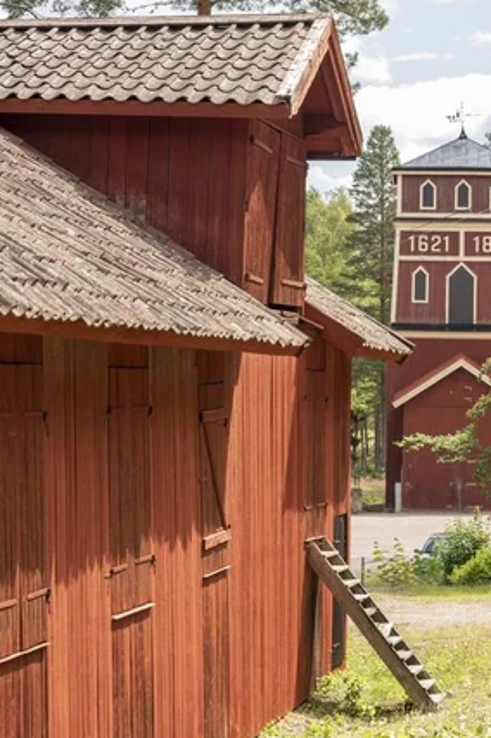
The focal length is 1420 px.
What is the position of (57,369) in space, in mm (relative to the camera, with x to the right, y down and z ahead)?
(-1236, -1, 9373)

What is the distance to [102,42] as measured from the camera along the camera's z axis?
48.0 ft

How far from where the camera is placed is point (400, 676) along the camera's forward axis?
52.4 ft

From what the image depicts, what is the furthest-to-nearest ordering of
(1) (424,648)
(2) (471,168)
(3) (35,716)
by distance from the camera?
(2) (471,168) → (1) (424,648) → (3) (35,716)

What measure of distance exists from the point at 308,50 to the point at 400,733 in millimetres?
6382

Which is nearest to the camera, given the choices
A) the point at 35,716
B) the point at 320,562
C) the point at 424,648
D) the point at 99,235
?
the point at 35,716

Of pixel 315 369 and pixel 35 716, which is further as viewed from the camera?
pixel 315 369

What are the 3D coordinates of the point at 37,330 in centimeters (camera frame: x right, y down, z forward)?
(-112, -21, 765)

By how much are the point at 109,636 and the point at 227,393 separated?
3347mm

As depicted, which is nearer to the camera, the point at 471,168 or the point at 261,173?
the point at 261,173

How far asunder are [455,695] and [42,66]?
8359 mm

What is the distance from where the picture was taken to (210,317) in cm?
1062

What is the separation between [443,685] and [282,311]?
18.1ft

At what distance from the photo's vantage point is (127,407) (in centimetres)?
1048

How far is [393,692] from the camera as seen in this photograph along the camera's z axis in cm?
1694

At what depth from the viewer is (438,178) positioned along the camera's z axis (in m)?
52.1

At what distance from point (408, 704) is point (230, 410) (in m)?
4.93

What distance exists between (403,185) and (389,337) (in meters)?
34.9

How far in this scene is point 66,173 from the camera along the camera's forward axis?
44.3 feet

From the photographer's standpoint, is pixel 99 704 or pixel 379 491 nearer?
pixel 99 704

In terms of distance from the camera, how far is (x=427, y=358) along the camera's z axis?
2065 inches

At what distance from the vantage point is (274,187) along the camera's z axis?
46.6ft

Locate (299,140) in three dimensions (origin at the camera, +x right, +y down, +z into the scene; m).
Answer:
(0.59, -2.49, 15.37)
